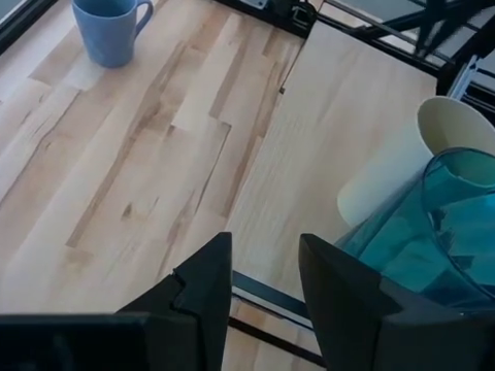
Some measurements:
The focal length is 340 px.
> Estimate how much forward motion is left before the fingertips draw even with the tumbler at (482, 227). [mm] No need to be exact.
Around 91 millimeters
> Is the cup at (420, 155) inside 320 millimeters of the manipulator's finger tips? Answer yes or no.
Yes
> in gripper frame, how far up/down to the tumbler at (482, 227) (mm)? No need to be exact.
38 millimeters down
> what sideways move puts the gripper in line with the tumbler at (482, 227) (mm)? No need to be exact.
144 millimeters right
